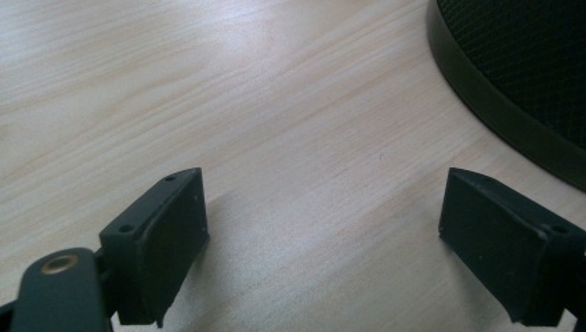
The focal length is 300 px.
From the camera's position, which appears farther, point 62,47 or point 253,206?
point 62,47

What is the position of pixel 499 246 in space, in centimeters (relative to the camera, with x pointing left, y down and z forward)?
(-5.2, 2.0, 7.4)

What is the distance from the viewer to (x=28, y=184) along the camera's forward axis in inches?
4.87

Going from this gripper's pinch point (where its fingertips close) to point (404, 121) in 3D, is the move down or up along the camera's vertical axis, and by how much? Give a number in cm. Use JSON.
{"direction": "up", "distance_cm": 2.8}

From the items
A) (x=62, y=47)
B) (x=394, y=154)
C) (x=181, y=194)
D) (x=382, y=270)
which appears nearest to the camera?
(x=181, y=194)

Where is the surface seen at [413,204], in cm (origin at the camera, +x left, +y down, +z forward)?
(-5.1, 1.6, 12.5)

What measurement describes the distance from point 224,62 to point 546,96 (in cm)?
14.8

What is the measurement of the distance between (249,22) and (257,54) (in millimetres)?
25

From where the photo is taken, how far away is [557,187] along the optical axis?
0.130 metres

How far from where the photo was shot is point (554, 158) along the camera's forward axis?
130 mm

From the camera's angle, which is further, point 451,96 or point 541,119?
point 451,96

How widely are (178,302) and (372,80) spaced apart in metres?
0.131

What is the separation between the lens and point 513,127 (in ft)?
0.450

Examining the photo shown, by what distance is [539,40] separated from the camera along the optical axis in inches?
4.64

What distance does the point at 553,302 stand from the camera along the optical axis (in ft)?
0.213

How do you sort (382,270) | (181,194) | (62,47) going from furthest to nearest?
(62,47) → (382,270) → (181,194)

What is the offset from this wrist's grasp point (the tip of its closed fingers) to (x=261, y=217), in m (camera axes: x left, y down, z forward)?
(0.023, 0.014, 0.008)

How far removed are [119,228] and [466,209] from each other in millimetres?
90

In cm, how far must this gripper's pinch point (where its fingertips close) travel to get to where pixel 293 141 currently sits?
3.1

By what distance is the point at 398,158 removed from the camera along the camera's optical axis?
0.134 meters

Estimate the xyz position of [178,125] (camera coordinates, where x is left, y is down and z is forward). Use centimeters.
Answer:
(5.2, -1.9, 13.9)

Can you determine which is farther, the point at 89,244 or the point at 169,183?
the point at 89,244

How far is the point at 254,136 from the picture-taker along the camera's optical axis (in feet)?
0.449

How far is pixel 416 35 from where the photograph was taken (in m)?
0.171

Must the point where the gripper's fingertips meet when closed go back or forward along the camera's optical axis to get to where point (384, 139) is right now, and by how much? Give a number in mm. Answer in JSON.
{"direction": "forward", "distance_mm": 26}

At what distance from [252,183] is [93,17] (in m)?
0.147

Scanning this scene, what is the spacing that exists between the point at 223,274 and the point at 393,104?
10.9 centimetres
